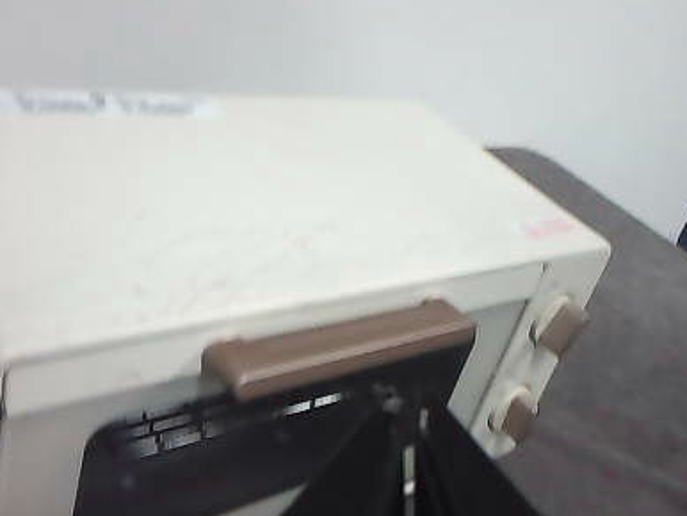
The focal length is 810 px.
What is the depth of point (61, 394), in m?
0.298
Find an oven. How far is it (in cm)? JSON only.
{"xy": [219, 274], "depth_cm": 34.6}
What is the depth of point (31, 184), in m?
0.360
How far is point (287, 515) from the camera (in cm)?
8.5
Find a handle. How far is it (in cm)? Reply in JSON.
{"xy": [339, 346], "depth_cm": 34.8}
